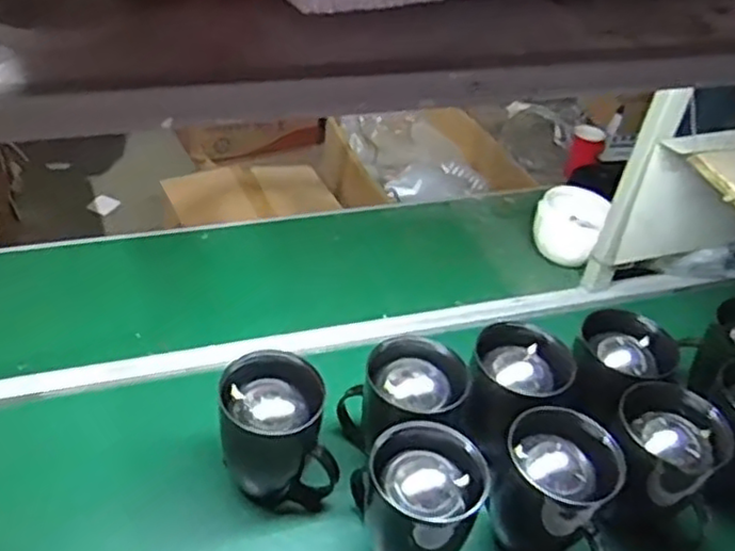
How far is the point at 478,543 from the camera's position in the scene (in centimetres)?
94.5

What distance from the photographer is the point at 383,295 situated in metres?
1.387

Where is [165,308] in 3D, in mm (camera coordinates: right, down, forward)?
(-379, 62, 1311)

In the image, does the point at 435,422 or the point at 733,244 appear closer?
the point at 435,422

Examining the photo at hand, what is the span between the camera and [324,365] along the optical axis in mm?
1011

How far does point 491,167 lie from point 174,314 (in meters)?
1.029

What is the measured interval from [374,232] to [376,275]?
88 millimetres

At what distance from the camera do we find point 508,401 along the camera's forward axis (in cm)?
91.8

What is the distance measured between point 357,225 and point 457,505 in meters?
0.727

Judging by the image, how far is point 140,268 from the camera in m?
1.294

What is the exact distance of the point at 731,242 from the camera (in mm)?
1384

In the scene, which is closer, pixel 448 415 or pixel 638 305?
pixel 448 415

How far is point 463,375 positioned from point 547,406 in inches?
4.39

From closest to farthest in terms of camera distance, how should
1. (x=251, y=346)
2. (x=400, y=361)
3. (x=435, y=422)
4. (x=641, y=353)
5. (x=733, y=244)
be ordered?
(x=435, y=422)
(x=400, y=361)
(x=641, y=353)
(x=251, y=346)
(x=733, y=244)

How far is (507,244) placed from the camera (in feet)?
4.705

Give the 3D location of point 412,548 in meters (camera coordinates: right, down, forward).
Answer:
(0.052, 0.322, 0.846)

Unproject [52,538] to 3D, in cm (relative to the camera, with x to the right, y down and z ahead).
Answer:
(-38.8, 32.6, 84.8)

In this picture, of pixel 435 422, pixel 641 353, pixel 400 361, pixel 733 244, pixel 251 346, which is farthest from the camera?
pixel 733 244

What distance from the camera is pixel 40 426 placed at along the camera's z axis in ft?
2.979

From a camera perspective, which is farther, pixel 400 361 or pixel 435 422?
pixel 400 361

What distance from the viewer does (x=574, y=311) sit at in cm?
133.4

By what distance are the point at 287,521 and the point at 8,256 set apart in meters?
0.718

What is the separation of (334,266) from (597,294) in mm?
502
